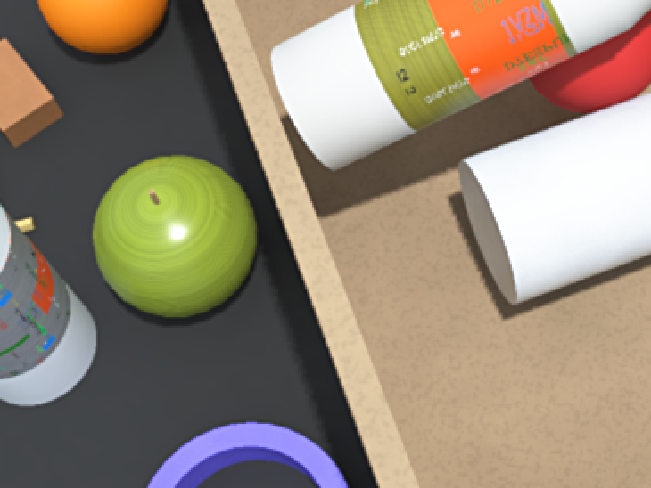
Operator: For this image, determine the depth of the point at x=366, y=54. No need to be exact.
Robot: 18 inches
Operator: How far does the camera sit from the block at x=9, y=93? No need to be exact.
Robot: 24 inches
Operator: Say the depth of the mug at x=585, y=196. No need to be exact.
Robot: 19 inches
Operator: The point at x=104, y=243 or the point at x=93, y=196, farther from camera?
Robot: the point at x=93, y=196
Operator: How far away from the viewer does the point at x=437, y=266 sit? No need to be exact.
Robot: 22 inches
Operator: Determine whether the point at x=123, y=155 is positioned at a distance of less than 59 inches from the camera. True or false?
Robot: true
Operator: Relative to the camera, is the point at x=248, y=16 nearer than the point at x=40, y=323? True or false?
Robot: false
